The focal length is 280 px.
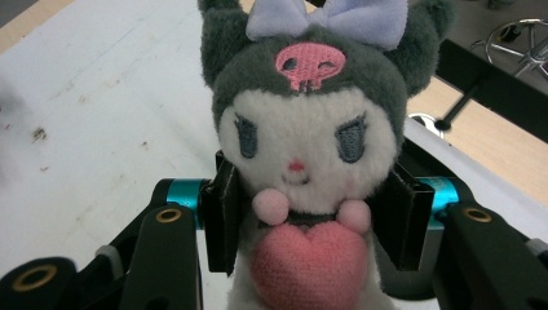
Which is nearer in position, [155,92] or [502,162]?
[502,162]

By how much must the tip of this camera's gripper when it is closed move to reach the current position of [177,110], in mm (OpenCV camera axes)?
(-139, -66, 268)

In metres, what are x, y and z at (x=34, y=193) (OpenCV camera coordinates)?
(-0.307, 0.049, 0.357)

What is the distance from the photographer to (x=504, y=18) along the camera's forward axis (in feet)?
3.692

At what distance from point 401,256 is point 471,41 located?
135.8 centimetres

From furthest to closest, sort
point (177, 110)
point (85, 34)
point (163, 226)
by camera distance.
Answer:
point (85, 34)
point (177, 110)
point (163, 226)

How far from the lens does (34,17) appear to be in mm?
469

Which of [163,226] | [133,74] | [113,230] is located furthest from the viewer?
[133,74]

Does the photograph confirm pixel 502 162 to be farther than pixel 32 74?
No

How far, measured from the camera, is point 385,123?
0.218 ft

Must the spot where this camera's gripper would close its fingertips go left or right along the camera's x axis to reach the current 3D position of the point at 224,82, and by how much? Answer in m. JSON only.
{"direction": "left", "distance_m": 0.021}

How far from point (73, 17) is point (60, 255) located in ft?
1.234

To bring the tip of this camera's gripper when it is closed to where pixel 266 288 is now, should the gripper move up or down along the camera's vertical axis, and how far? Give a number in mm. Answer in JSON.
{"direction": "down", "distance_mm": 24}

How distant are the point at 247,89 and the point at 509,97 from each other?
15.5 centimetres

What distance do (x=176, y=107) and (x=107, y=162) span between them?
0.112 meters

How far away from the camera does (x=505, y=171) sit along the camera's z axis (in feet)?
1.084

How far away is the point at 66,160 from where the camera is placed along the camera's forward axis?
1.210 ft

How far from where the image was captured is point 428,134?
0.344m

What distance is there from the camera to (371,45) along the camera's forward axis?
0.071m

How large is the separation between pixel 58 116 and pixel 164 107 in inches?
6.12

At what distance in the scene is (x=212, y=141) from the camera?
36.0cm

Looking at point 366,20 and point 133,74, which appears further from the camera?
point 133,74

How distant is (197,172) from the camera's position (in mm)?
348

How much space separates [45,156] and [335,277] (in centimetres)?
44.7

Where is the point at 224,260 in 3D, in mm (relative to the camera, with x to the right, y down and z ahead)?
(-13, 27, 73)

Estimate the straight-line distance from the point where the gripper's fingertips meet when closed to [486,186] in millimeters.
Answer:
309

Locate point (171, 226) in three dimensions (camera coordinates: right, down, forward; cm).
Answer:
(-2.3, 1.6, 6.3)
